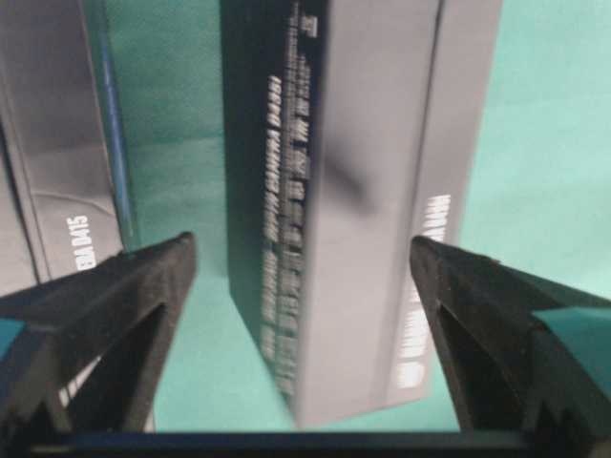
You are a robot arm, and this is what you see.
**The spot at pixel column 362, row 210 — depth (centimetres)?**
17.3 cm

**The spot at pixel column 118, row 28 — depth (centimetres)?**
22.3 cm

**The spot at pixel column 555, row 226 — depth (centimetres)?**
31.6 cm

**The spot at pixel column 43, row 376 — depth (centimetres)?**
9.1 cm

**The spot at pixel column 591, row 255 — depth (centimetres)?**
33.2 cm

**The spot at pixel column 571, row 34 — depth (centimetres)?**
26.7 cm

